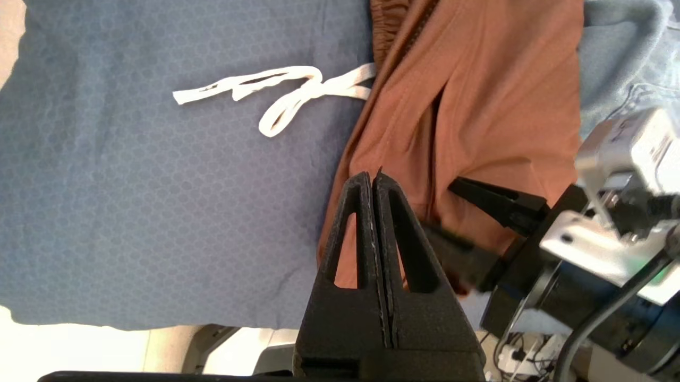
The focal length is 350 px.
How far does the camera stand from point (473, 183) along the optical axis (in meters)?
0.285

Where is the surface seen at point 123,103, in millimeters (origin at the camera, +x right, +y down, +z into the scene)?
(-149, -65, 239)

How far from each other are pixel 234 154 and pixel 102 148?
8.9cm

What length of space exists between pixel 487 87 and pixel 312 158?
160mm

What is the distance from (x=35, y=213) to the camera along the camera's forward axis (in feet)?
0.812

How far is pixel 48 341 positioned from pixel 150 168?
2.550 ft

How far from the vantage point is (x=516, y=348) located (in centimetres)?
89.5

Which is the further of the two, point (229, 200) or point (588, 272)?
point (229, 200)

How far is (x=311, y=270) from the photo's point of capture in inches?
13.11

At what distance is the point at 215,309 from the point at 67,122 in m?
0.186

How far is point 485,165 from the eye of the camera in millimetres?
309

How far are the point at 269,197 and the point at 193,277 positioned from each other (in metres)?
0.093

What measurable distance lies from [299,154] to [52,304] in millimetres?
234

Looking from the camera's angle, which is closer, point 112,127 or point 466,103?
point 112,127

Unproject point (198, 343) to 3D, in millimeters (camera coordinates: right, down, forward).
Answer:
(-316, 327, 776)

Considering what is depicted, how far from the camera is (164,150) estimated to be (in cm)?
25.4

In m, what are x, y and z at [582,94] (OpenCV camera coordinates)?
(0.243, -0.103, 0.345)

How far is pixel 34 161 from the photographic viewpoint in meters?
0.238

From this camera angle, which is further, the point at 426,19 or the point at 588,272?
the point at 426,19

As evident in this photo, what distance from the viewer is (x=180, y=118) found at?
0.825ft

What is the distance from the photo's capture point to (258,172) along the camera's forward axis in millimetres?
283
